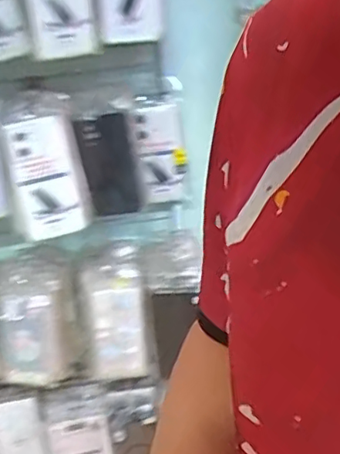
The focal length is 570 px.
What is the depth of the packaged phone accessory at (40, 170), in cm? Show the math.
Opposite edges: (31, 118), (62, 236)
Actual size ≈ 16.4 cm
Apparent size = √((62 − 31)² + (236 − 118)²) = 122 px
Depth = focal length × actual size ÷ apparent size = 570 × 16.4 ÷ 122 = 76.6 cm
